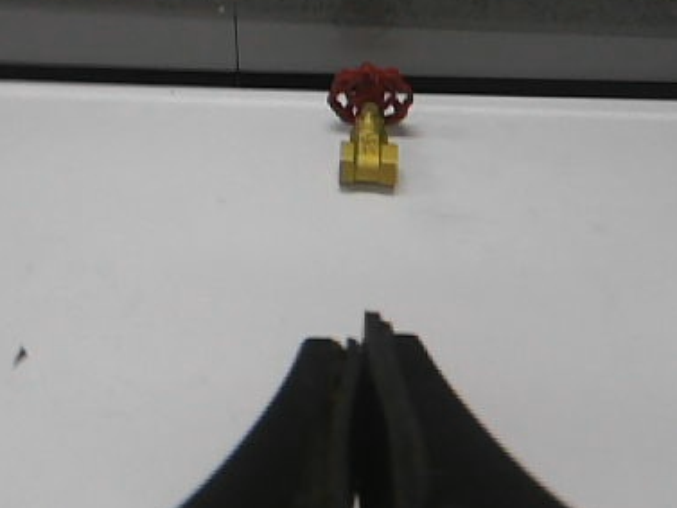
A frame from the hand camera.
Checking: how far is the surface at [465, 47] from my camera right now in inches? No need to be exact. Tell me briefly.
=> Maybe 23 in.
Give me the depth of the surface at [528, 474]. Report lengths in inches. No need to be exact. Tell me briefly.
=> Roughly 3 in from the viewpoint.
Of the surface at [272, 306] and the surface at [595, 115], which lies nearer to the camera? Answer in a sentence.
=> The surface at [272, 306] is in front.
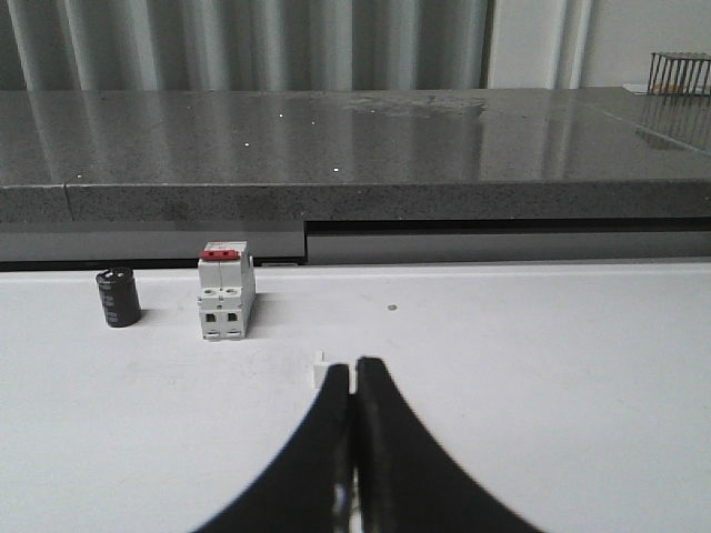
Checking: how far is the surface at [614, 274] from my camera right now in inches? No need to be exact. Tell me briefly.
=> Maybe 23 in.
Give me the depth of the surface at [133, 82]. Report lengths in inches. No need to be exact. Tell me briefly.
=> Roughly 40 in from the viewpoint.
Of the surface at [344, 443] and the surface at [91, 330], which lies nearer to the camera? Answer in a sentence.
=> The surface at [344, 443] is in front.
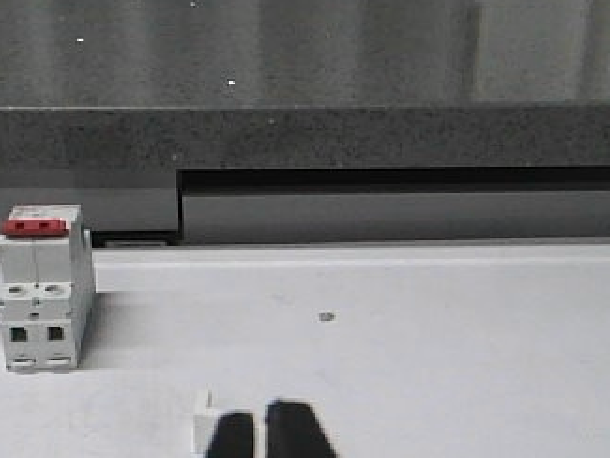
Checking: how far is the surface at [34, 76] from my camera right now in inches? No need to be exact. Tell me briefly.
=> Maybe 23 in.
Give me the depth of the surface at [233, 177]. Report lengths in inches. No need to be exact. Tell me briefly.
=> Roughly 23 in from the viewpoint.
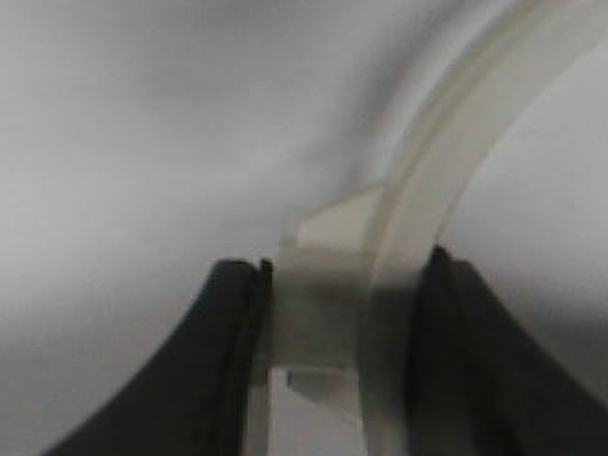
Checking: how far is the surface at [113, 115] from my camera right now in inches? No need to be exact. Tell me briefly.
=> Maybe 6 in.
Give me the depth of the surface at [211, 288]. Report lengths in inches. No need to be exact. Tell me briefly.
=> Roughly 4 in from the viewpoint.
